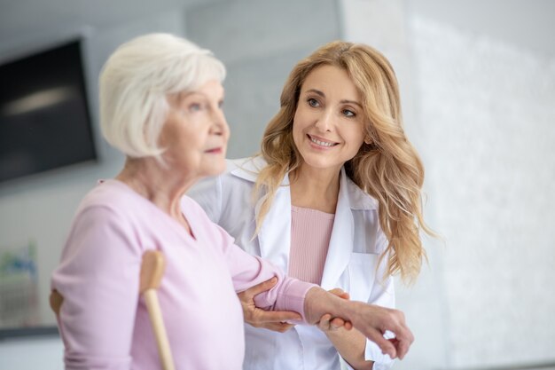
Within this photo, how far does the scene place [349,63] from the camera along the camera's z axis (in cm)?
126

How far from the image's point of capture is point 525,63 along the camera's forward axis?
341 centimetres

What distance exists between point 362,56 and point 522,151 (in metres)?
2.39

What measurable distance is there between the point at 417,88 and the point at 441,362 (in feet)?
4.18

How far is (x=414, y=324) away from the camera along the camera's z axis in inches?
101

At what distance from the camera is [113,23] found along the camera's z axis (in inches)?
126

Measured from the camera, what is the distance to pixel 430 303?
2.64 m

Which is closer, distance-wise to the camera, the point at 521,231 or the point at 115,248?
the point at 115,248

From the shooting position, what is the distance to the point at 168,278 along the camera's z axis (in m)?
0.79

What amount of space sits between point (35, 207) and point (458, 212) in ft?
7.02

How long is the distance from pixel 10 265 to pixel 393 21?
7.55 ft

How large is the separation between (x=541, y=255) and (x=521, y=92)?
0.82 metres

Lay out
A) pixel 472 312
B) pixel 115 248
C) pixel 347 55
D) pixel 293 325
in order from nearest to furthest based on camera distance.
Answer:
pixel 115 248
pixel 293 325
pixel 347 55
pixel 472 312

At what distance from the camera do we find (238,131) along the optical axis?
108 inches

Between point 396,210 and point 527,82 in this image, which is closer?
point 396,210

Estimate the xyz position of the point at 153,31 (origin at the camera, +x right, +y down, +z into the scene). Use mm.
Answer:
(-561, -695, 3098)

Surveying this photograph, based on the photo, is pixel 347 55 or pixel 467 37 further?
pixel 467 37

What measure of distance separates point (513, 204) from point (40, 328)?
244cm

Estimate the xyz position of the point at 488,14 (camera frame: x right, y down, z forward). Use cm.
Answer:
(106, -85, 341)

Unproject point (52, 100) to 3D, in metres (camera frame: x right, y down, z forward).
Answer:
(-1.12, -0.42, 3.40)

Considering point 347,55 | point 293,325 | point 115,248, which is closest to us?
point 115,248

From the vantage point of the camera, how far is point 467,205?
339 centimetres

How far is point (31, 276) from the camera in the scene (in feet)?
11.6
